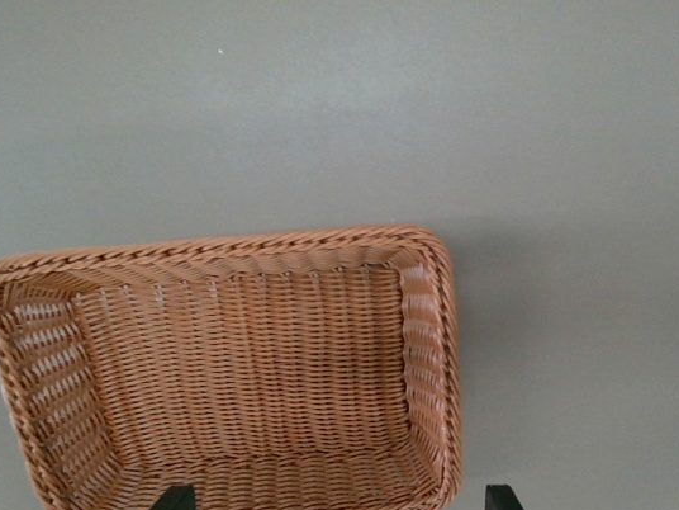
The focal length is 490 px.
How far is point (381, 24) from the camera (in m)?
0.36
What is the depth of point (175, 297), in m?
0.41
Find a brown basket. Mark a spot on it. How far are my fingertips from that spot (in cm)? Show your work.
Where the fingertips would meet: at (341, 495), depth: about 16.4 cm
Brown basket: at (271, 373), depth: about 42.8 cm
Forward = object depth - fingertip depth = 42.8 - 16.4 = 26.4 cm
Right of the fingertips: about -7.8 cm
Down from the fingertips: about -0.7 cm
Straight-line distance = sqrt(forward^2 + right^2 + down^2) = sqrt(26.4^2 + (-7.8)^2 + (-0.7)^2) = 27.5 cm
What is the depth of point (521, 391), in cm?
44.6
